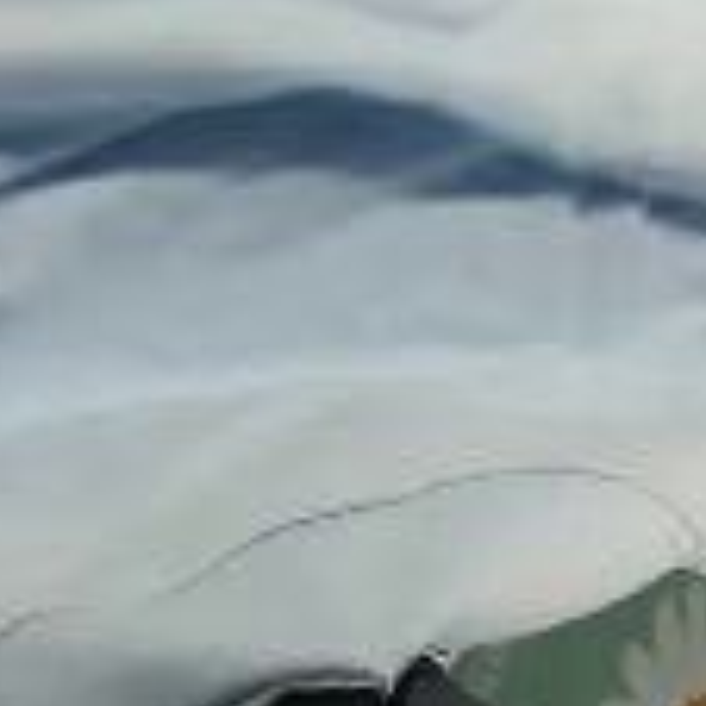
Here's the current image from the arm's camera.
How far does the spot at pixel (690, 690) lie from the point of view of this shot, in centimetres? 51.3 cm
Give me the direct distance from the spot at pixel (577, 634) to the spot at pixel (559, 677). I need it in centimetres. 1.6 cm
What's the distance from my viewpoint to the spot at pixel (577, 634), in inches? 18.6 in
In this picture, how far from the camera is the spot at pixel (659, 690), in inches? 19.7 in
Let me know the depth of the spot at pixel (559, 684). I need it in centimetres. 46.7 cm
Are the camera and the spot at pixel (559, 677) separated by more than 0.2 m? yes
